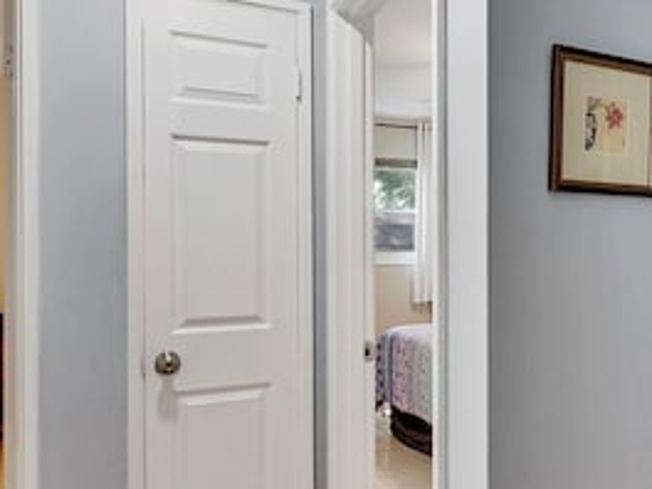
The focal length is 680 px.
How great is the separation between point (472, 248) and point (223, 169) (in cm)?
112

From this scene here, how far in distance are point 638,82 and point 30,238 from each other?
5.51 feet

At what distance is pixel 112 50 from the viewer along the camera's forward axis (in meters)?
2.17

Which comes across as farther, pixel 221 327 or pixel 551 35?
pixel 221 327

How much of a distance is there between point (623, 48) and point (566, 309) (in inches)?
22.9

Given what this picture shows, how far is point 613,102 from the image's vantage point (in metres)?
1.35

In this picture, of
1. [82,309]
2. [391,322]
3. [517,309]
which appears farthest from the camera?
[391,322]

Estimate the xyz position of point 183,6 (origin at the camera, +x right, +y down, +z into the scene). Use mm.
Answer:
(-411, -735, 2209)

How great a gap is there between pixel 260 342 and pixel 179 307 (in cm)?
27

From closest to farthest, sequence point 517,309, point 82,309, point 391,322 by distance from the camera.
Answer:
point 517,309 < point 82,309 < point 391,322

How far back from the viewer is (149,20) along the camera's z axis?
2.18m

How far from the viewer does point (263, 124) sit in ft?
7.46

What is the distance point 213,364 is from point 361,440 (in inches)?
20.7

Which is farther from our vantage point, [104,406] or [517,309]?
[104,406]

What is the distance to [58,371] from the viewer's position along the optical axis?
2148 mm

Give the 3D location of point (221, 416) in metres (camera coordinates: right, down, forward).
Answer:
(-0.30, 0.54, 2.26)

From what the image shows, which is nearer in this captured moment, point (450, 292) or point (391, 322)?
point (450, 292)

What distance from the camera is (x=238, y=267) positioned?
7.46 ft

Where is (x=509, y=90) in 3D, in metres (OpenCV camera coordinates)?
(0.37, -0.30, 1.29)

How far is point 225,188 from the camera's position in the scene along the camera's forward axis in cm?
225

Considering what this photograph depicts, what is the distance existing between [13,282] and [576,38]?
1.68 meters

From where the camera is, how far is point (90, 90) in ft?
7.08

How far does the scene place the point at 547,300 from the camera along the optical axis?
1.32m
